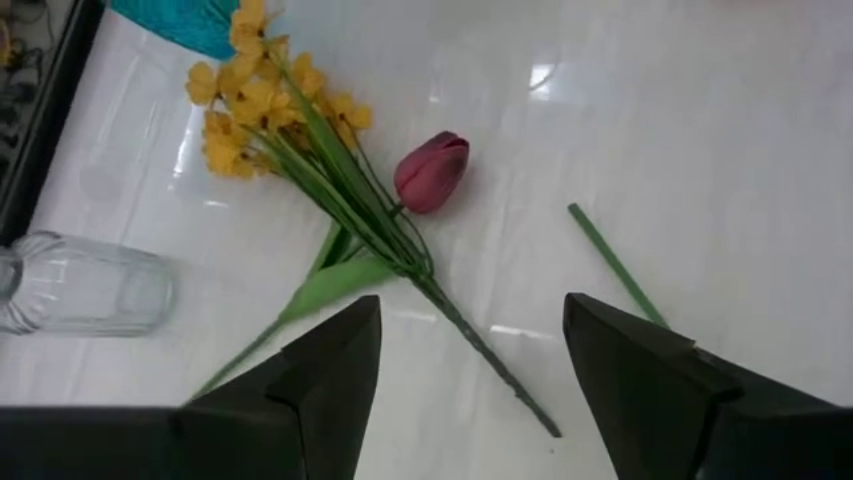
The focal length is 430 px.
Edge to edge, the magenta tulip bud at 431,168 spans 3 cm.
The photo places the magenta tulip bud at 431,168 at a depth of 23 cm.
